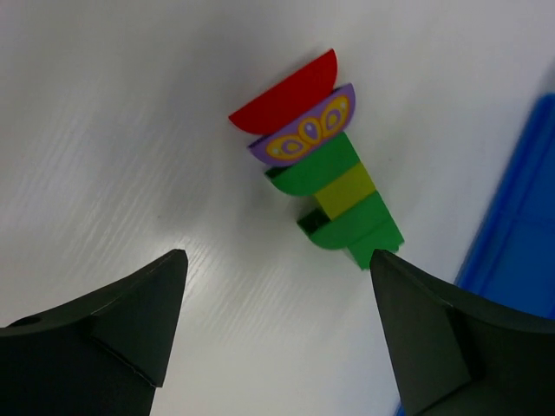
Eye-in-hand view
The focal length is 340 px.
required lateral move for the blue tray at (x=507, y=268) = right
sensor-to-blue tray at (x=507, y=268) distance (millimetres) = 218
